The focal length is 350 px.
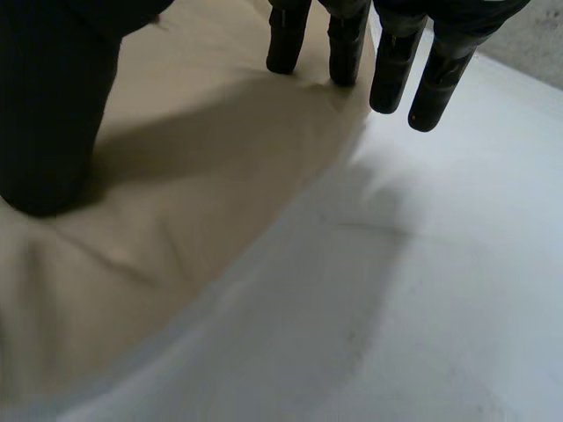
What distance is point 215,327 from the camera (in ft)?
0.373

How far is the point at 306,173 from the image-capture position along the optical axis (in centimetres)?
17.5

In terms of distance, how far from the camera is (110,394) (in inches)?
3.70

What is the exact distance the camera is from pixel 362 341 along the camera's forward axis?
124mm

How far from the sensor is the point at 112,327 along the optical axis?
105mm

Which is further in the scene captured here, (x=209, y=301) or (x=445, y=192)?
(x=445, y=192)

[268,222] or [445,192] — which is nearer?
[268,222]

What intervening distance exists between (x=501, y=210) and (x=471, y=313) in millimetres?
93

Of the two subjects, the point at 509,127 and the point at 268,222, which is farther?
the point at 509,127

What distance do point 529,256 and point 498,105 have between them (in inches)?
9.22

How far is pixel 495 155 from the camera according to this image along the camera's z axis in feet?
0.860

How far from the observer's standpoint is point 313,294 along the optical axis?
0.133 meters

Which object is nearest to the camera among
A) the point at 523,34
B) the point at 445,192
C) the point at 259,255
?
the point at 259,255

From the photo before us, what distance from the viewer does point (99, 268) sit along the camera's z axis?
0.355 feet

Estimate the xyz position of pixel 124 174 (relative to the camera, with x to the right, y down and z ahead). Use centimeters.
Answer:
(-6.1, -1.3, 13.7)

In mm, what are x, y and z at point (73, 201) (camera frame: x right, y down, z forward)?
(-73, -2, 122)

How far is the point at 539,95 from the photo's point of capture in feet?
1.428

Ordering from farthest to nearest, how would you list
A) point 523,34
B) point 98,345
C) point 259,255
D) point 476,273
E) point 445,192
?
point 523,34 → point 445,192 → point 476,273 → point 259,255 → point 98,345

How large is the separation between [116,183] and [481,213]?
0.194 metres

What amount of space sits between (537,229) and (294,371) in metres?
0.179

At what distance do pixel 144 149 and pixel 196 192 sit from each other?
0.109 feet

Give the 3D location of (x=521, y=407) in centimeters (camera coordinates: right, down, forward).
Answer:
(8.5, 7.0, 12.0)

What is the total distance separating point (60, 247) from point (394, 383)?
0.389 ft
